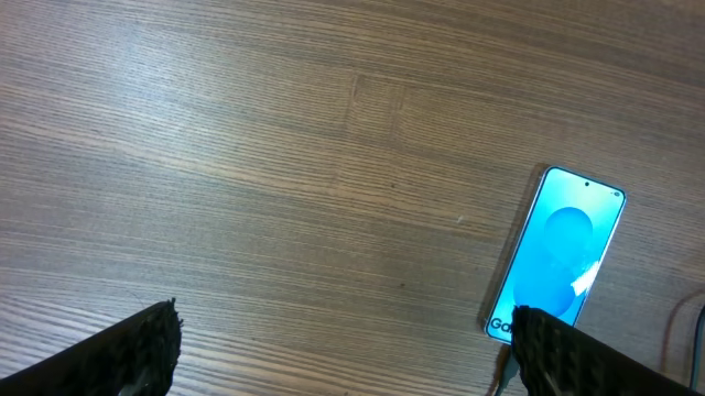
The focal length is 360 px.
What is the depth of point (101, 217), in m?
0.270
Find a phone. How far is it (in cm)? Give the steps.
Location: (578, 204)
Endpoints: (515, 247), (594, 278)
Span in pixels = sqrt((594 - 515)^2 + (278 - 247)^2) = 85 px
True span: about 7.1 cm
Distance from the camera = focal length * true span / span in pixels = 360 * 7.1 / 85 = 30.1 cm
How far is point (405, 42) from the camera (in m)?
0.270
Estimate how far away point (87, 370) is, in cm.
6.4
